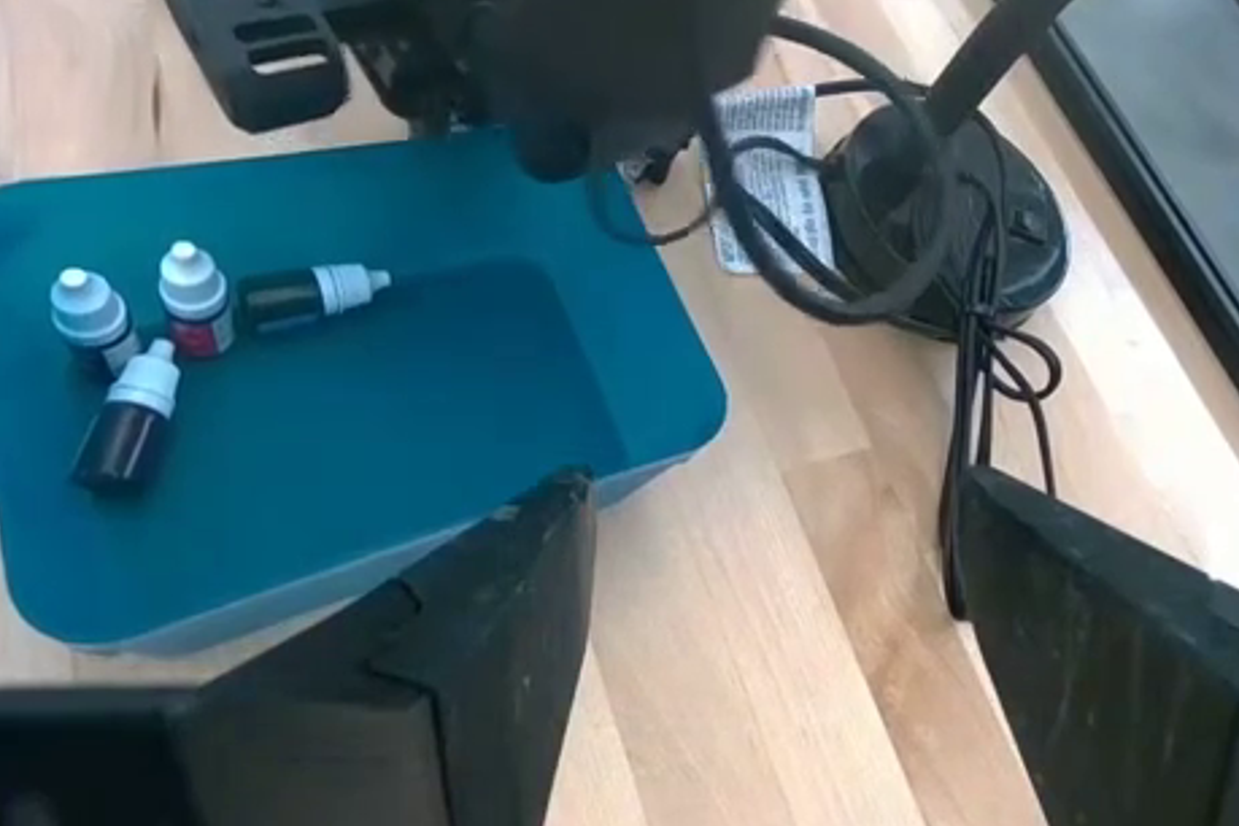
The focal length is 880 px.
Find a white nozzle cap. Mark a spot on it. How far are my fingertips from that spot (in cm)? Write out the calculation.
Where the fingertips would meet: at (794, 516), depth ~ 10.9 cm
White nozzle cap: at (90, 311), depth ~ 24.5 cm
Forward = object depth - fingertip depth = 24.5 - 10.9 = 13.6 cm
Right of the fingertips ~ -18.6 cm
Down from the fingertips ~ -3.4 cm
Total distance = sqrt(forward**2 + right**2 + down**2) = sqrt(13.6**2 + (-18.6)**2 + (-3.4)**2) = 23.3 cm
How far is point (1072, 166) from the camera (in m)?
0.519
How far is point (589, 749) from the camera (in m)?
0.277
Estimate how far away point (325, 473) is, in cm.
28.5
